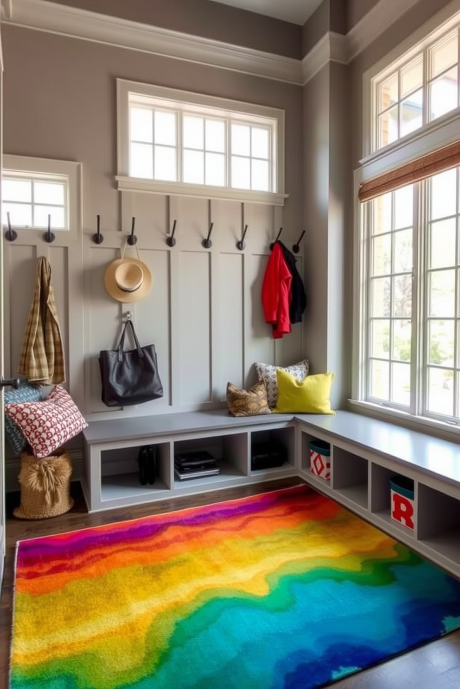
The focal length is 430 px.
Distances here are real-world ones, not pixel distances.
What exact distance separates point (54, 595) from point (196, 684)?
2.62 ft

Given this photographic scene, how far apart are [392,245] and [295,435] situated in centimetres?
154

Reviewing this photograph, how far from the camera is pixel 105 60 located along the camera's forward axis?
3.10 metres

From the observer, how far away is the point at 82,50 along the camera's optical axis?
9.95 feet

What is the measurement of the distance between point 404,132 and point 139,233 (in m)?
1.95

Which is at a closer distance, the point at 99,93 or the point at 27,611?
the point at 27,611

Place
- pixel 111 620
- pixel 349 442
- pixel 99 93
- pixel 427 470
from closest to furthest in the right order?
pixel 111 620 < pixel 427 470 < pixel 349 442 < pixel 99 93

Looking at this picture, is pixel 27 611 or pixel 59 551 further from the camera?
pixel 59 551

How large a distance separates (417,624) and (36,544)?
72.3 inches

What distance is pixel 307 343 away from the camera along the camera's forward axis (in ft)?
12.1

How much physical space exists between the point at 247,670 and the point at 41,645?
754 millimetres

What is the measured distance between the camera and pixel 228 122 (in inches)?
137

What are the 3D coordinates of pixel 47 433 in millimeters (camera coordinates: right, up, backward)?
(-1038, -509, -2467)

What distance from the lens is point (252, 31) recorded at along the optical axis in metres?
3.43

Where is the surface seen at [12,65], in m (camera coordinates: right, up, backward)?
(-1.44, 1.85, -2.86)

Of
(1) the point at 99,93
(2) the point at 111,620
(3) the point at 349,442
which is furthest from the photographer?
(1) the point at 99,93

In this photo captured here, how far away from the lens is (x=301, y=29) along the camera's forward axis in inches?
141

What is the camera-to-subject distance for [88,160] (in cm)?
306

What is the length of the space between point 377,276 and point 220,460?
6.08 feet

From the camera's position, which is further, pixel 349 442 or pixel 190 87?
pixel 190 87

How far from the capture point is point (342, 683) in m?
1.40

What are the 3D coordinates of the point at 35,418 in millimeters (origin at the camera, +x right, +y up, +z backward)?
(-1110, -421, -2461)

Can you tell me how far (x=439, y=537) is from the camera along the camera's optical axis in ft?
7.22
